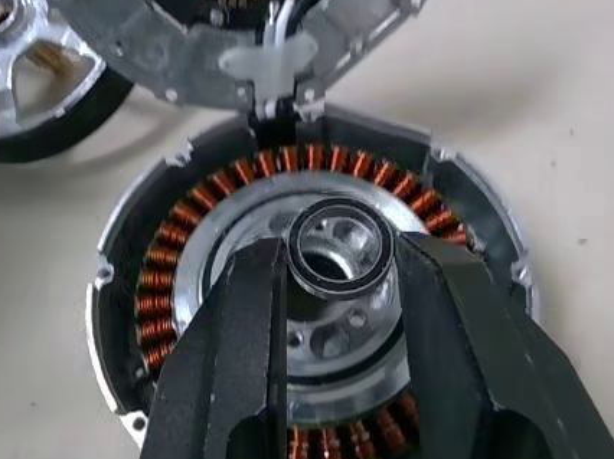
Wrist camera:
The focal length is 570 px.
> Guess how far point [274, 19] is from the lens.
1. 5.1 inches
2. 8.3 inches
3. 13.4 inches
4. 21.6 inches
1.
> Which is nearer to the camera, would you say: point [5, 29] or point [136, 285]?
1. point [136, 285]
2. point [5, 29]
1.
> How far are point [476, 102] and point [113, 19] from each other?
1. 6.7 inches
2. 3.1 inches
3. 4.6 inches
3.
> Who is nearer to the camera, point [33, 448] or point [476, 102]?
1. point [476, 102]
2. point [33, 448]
2.
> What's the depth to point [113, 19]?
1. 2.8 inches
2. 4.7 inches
2.
